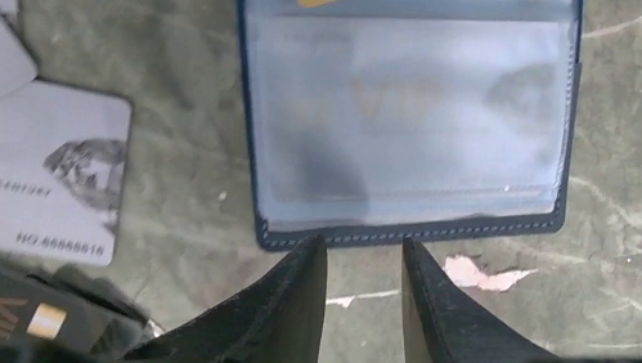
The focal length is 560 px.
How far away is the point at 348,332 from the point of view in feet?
0.651

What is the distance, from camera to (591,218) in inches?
7.41

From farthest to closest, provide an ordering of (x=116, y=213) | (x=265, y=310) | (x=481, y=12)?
(x=116, y=213), (x=481, y=12), (x=265, y=310)

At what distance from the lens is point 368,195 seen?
18.1 cm

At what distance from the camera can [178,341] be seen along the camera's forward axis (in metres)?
0.082

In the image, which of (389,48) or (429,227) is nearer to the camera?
(389,48)

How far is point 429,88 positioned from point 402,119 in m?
0.013

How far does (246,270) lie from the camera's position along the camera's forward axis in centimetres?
18.9

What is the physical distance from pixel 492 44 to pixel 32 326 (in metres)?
0.168

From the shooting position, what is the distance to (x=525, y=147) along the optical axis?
172 mm

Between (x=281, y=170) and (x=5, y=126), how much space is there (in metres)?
0.079

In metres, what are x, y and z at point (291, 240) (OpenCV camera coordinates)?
(-0.009, 0.019, 0.184)

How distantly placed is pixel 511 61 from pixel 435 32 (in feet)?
0.082

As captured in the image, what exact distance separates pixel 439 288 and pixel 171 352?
0.167ft

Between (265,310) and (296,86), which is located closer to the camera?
(265,310)

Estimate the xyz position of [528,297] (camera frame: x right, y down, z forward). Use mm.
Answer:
(77, 43, 197)

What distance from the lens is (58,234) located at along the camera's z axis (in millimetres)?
181

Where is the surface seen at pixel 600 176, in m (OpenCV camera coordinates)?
(0.097, -0.002, 0.183)

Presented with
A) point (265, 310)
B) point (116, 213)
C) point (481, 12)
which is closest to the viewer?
point (265, 310)

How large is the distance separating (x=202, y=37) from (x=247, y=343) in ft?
0.357

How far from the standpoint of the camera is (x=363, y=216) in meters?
0.184

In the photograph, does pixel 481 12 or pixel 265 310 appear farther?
pixel 481 12

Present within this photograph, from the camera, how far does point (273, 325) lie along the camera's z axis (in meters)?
0.088
